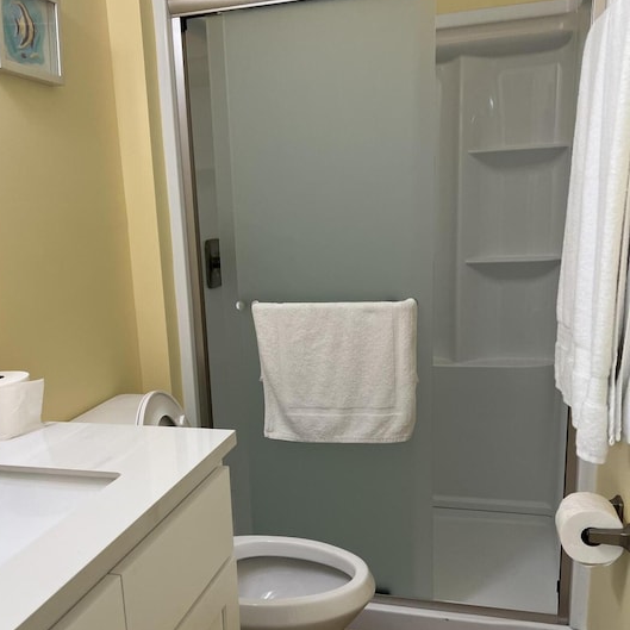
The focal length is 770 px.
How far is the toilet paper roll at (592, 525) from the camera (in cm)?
151.2
